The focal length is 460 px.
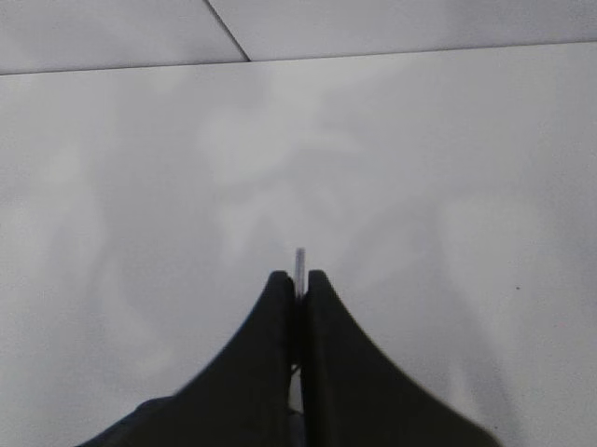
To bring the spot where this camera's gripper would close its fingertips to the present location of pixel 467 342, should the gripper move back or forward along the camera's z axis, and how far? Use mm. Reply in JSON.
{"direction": "forward", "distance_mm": 103}

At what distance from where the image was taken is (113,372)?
0.287 m

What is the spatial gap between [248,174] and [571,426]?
0.217 m

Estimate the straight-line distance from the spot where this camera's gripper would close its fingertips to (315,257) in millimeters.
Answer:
146

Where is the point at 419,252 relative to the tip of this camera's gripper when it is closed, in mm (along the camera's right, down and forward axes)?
(65, 0, 126)

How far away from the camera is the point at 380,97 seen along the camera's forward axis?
28.7 centimetres

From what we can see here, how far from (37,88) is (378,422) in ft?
1.456

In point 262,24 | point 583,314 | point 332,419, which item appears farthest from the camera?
point 262,24

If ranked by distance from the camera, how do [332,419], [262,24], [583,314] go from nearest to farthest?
[332,419] → [583,314] → [262,24]

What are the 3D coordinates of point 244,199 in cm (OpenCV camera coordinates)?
(-3.6, -0.4, 29.6)

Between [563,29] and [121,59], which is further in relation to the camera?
[121,59]

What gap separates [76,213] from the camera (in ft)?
1.122

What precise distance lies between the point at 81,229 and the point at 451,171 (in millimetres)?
259

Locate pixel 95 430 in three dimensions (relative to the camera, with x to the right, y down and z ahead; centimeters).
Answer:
(-12.3, 13.5, 27.7)

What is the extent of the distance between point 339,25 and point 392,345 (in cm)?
18.8

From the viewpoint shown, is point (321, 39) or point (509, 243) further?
point (321, 39)

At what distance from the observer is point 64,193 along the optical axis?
0.354 meters

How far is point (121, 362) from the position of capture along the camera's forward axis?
287 mm

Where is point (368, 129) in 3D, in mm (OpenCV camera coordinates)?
(42, -47, 282)

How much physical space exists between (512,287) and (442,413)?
0.184m

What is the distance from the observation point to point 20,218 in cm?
36.0

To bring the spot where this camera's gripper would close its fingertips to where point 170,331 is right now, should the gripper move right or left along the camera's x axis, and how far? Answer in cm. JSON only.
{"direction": "left", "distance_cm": 7.9}

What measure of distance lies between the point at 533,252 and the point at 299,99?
0.170 meters

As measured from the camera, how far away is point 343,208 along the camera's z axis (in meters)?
0.271

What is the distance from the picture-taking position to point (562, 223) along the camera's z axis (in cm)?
22.8

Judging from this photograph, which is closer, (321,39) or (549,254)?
(549,254)

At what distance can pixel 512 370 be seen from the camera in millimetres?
214
